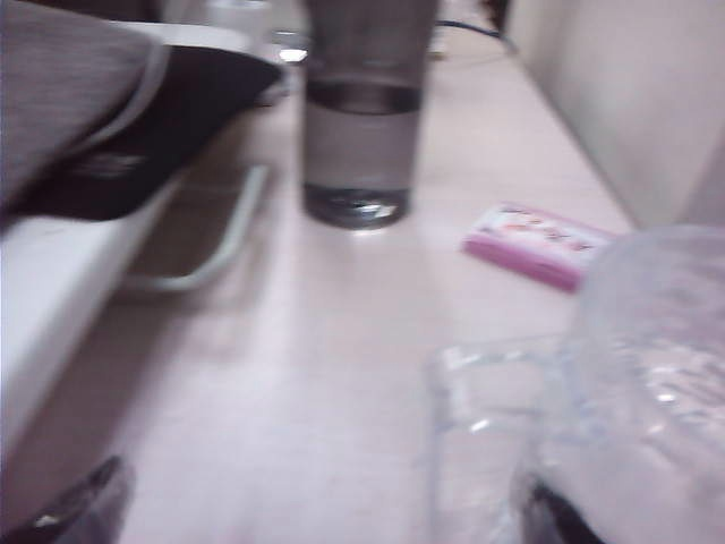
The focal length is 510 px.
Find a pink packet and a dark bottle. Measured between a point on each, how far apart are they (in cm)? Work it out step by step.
Pink packet: pixel (539, 241), depth ≈ 27.5 cm
Dark bottle: pixel (363, 125), depth ≈ 26.2 cm
Offset across the image ≈ 11.1 cm
Depth offset = 27.5 - 26.2 = 1.3 cm
Straight-line distance = sqrt(offset across the image^2 + depth offset^2) = sqrt(11.1^2 + 1.3^2) = 11.2 cm
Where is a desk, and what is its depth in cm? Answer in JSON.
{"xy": [340, 375], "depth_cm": 20.7}
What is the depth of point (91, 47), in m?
0.248
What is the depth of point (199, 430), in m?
0.184
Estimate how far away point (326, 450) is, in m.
0.180
